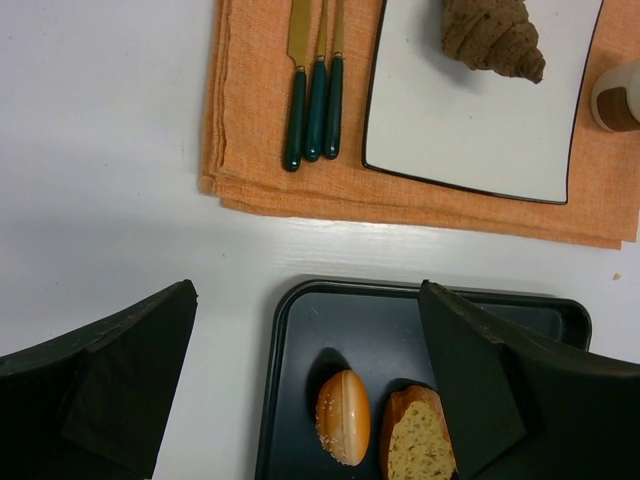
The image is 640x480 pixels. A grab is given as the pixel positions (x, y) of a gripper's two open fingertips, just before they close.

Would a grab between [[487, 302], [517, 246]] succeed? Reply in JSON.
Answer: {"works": false, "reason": "off_balance"}

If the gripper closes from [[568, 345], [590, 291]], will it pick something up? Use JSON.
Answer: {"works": false, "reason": "off_balance"}

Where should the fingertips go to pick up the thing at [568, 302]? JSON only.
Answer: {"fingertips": [[524, 316], [539, 282]]}

